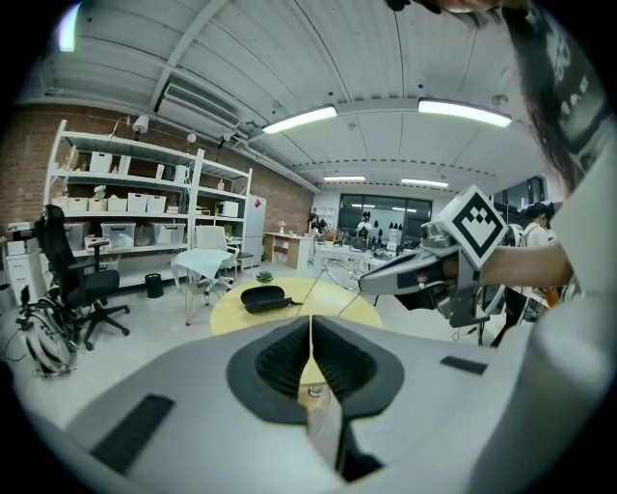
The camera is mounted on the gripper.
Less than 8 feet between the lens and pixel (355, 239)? yes
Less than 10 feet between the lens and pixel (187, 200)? yes
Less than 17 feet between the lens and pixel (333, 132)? yes
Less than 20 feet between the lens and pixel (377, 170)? yes
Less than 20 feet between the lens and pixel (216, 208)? yes
